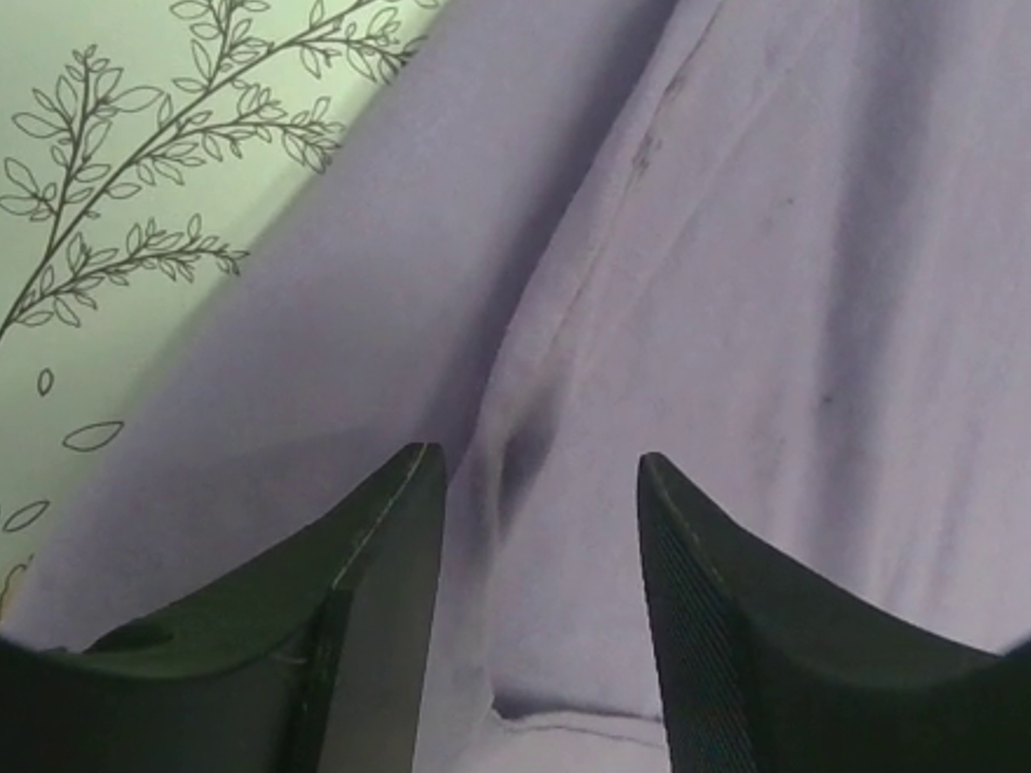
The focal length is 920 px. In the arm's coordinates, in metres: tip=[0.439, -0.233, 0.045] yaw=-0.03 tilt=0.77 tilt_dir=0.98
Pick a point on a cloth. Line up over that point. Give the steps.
Cloth: at (849, 167)
Going straight down, the gripper lands at: (484, 433)
Offset right in the image ≈ 0.086 m
Offset up in the image ≈ 0.046 m
Image right, in the arm's axes = (cos(yaw), sin(yaw)) = (cos(-0.03), sin(-0.03)) = (1.000, -0.030)
Image up, in the arm's axes = (-sin(yaw), cos(yaw)) = (0.030, 1.000)
Move = offset right × image right + offset up × image up = 0.086 × (1.000, -0.030) + 0.046 × (0.030, 1.000) = (0.087, 0.043) m
Target = tip + move = (0.439, -0.233) + (0.087, 0.043) = (0.526, -0.190) m
Length of the move = √(0.087² + 0.043²) = 0.097 m
Lined up already (within 0.02 m)? 0.097 ≥ 0.02, so no
